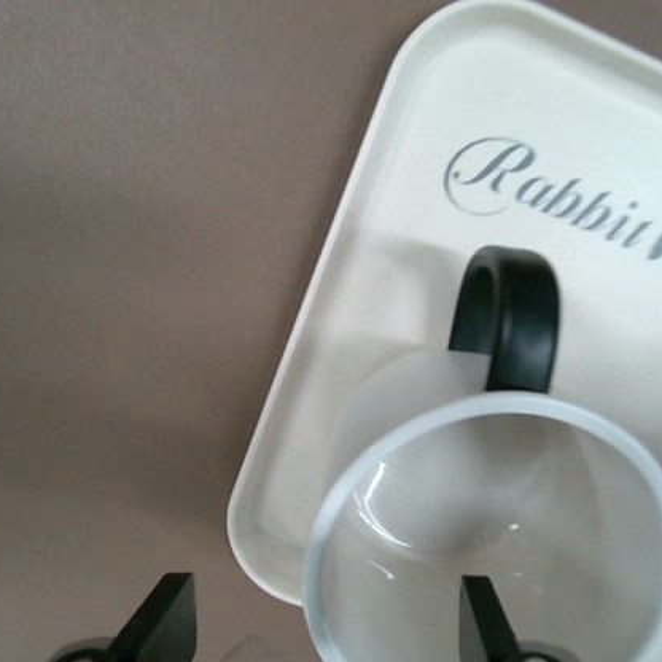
Sideways distance, fingertips to the cup? I need it in cm. Leave out the unit. Use signs: + is right.
Answer:
5.0
In the direction the fingers point, how far is the cup ahead of the jaws? I need it in cm. Leave out the unit.
Answer:
7.0
Estimate the vertical offset, in the gripper's own frame, from the end-effector axis to the cup. I need it in cm. Leave out the unit. Count up as positive.
Answer:
2.4
